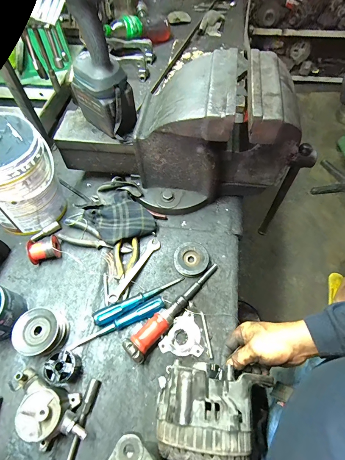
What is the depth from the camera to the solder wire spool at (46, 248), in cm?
55.4
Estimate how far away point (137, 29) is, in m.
0.91
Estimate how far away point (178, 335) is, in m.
0.48
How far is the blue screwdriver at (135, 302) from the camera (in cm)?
50.5
